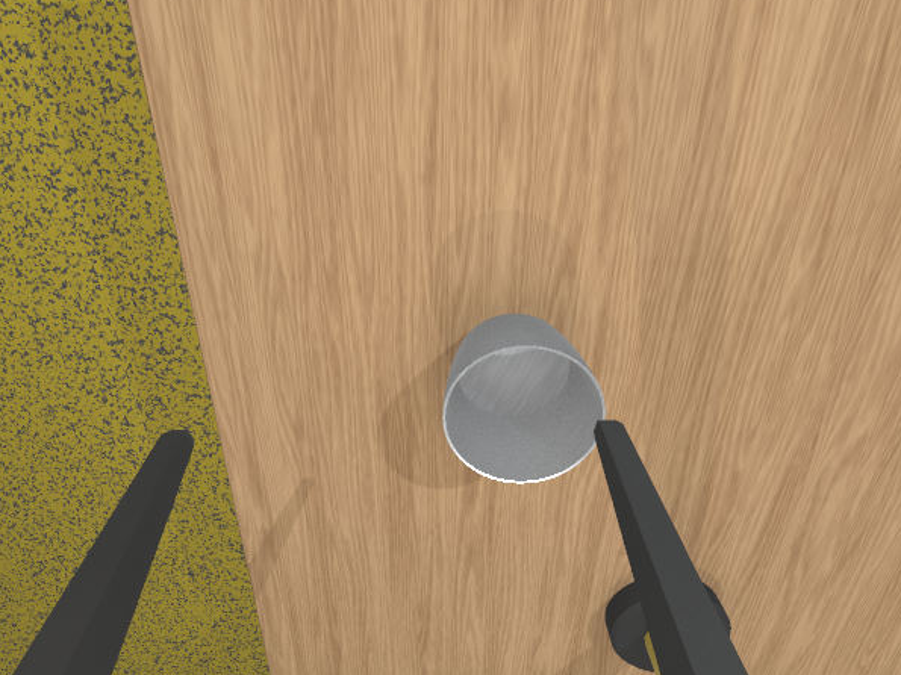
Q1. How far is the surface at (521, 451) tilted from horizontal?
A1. ~86°

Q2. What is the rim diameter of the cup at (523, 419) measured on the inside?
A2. ~81 mm

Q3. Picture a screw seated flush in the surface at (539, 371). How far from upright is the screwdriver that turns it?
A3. ~0°

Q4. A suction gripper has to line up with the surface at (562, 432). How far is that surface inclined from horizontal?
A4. ~85°

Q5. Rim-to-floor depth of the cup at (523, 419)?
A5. ~58 mm

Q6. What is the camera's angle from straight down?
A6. ~23°

